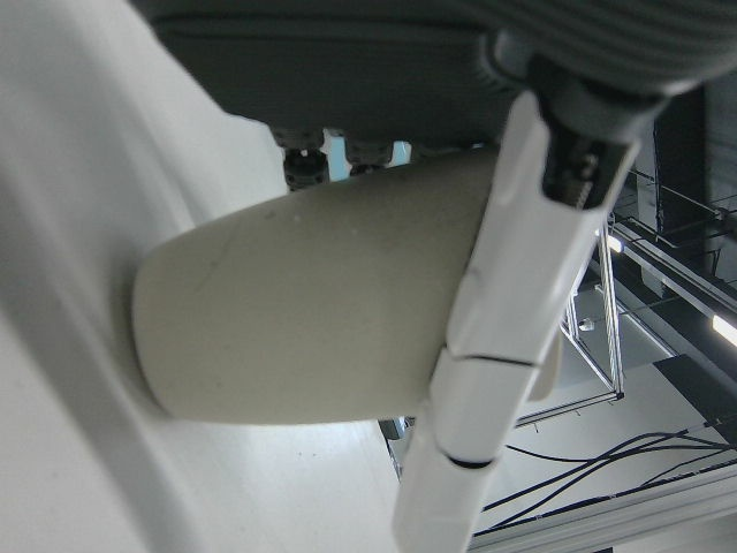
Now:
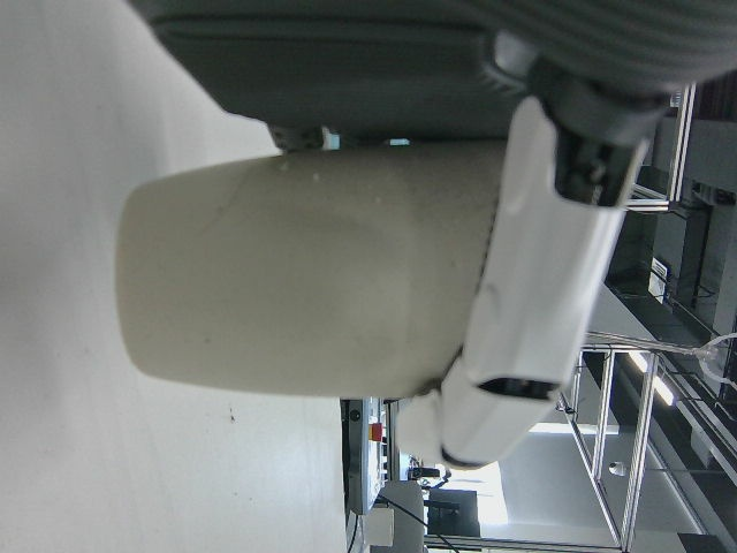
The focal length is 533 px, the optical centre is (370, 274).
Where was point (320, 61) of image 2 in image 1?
on the gripper
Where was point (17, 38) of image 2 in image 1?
out of view
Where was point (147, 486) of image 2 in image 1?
[214, 480]
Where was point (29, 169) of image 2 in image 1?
out of view
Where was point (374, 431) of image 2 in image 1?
hidden
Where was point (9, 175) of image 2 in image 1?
out of view
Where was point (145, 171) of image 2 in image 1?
[45, 32]
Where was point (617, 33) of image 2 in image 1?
on the gripper
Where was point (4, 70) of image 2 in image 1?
out of view
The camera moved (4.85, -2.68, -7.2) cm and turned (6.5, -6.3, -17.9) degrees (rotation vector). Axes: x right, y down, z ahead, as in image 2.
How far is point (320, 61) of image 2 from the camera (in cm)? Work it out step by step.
Same point in image 1: it moves with the camera, so can't triangulate
Depth ~ 10.1 cm
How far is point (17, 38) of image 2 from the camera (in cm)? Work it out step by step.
Same point in image 1: out of view, so can't triangulate
Depth ~ 16.6 cm
